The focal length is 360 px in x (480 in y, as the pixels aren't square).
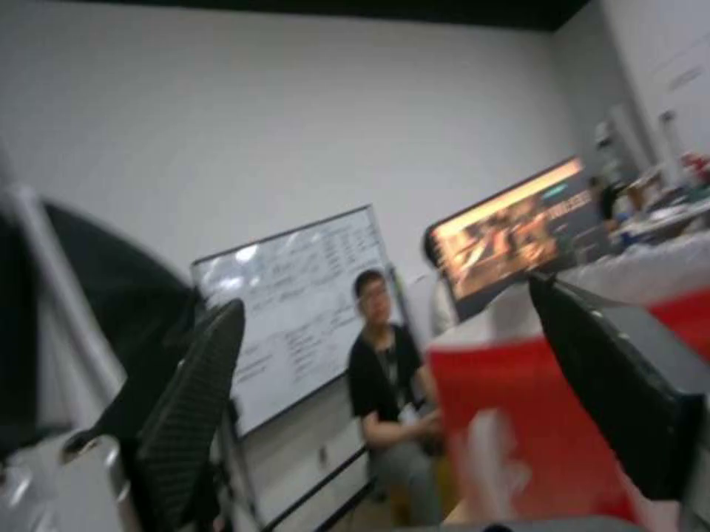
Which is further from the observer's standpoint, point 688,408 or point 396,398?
point 396,398

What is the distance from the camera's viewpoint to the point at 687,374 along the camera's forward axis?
0.228 ft

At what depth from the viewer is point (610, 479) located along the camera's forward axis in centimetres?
20.4

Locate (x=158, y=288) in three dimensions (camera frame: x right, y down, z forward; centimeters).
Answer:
(-60.1, 4.2, 109.7)

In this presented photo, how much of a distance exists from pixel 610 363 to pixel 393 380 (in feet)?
5.835

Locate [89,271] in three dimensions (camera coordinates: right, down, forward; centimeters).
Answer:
(-71.6, 0.3, 95.9)

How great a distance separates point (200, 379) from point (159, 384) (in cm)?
1.1

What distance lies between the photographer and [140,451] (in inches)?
2.82

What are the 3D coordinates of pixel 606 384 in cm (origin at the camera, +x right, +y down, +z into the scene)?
(6.0, 2.0, 8.5)

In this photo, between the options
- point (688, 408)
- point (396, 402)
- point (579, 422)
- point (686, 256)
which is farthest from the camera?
point (396, 402)

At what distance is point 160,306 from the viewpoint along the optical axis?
1085 millimetres

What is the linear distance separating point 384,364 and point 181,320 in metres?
1.015

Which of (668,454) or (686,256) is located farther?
(686,256)

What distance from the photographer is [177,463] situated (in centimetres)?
8.2

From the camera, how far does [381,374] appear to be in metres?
1.803

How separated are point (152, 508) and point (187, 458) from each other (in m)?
0.013

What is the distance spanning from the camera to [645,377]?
73 millimetres

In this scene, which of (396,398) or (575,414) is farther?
(396,398)

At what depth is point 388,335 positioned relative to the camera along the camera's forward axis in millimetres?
1877

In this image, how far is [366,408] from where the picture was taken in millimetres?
1788

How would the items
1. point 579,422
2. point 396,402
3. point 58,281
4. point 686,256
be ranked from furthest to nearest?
point 396,402, point 58,281, point 686,256, point 579,422

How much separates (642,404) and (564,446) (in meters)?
0.183
